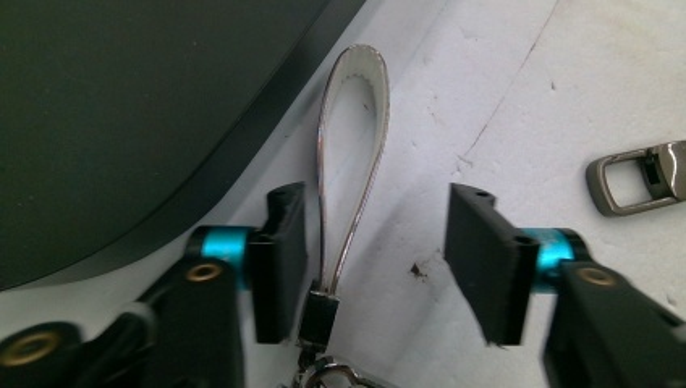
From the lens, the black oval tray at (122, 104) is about 11.6 cm away.
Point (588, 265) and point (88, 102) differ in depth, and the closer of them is point (588, 265).
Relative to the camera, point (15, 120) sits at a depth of 11.3 cm.
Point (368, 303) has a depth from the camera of 11.3 cm.
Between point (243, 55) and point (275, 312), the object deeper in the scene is point (243, 55).
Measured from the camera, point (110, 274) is 10.9 cm away.
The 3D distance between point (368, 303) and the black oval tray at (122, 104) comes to 10.4 cm.
